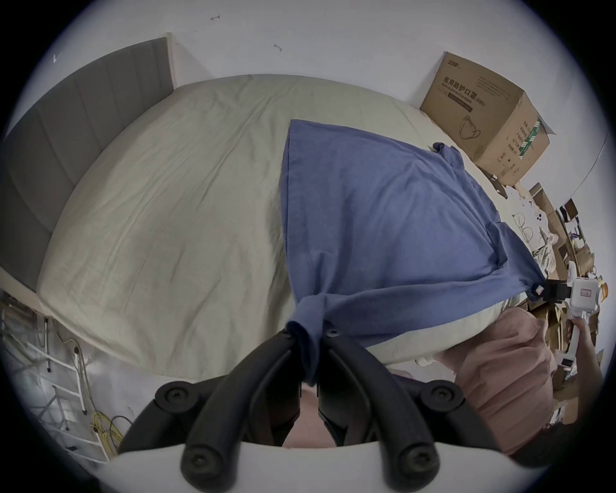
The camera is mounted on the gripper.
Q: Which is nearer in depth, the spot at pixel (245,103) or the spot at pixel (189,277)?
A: the spot at pixel (189,277)
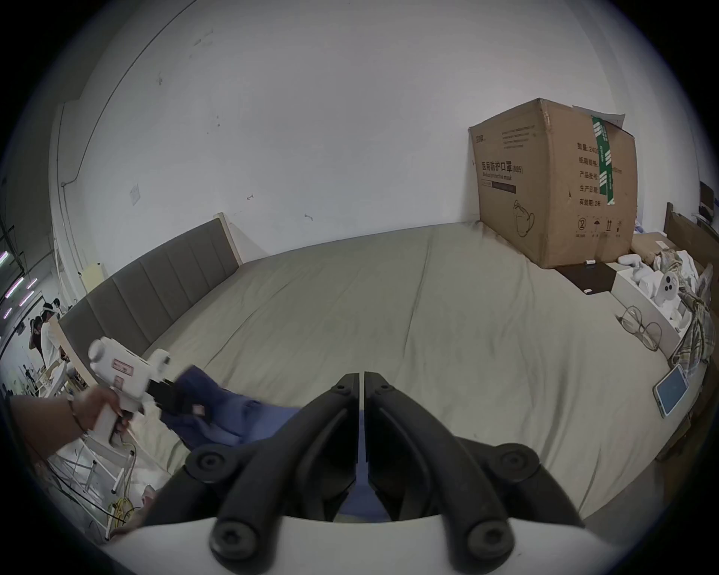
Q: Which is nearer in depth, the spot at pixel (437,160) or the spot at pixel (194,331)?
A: the spot at pixel (194,331)
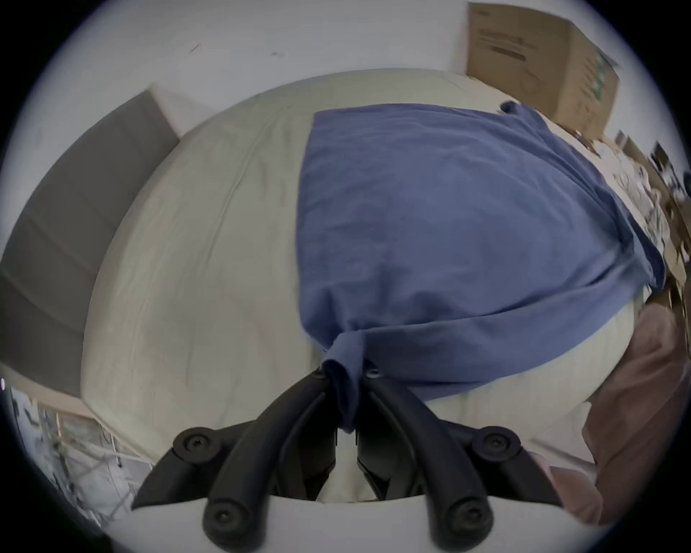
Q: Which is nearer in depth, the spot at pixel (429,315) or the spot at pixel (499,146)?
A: the spot at pixel (429,315)
